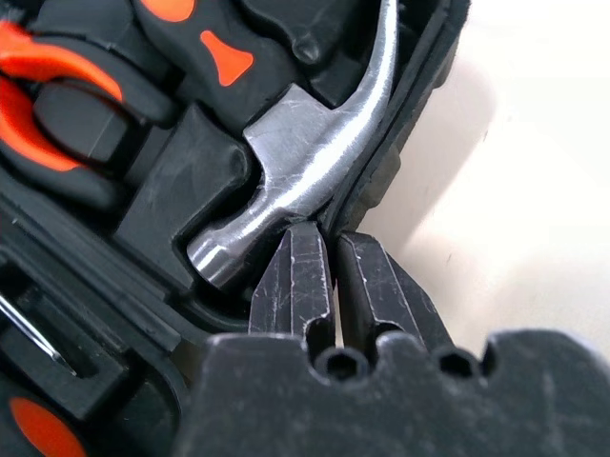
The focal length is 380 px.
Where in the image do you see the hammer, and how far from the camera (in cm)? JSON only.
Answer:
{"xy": [315, 151], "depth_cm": 10.6}

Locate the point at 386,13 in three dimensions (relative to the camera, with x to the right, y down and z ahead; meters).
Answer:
(0.025, -0.060, 0.105)

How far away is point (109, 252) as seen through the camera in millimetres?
118

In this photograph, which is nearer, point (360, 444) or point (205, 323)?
point (360, 444)

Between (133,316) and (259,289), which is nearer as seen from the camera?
(259,289)

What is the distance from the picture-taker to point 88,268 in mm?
118

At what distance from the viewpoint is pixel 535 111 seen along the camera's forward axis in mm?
148

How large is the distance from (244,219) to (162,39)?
63 mm

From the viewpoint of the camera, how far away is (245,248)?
4.38 inches

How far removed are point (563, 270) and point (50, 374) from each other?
17.6 centimetres

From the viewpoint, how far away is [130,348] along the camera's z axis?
116mm

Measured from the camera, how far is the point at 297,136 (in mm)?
108

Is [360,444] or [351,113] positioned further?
[351,113]

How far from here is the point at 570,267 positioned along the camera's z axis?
0.128 metres

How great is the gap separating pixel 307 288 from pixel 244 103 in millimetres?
67

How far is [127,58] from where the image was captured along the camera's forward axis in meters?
0.125

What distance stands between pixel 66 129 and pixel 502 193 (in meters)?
0.158

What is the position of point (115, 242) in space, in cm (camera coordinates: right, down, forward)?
(-5.9, 0.5, 12.1)
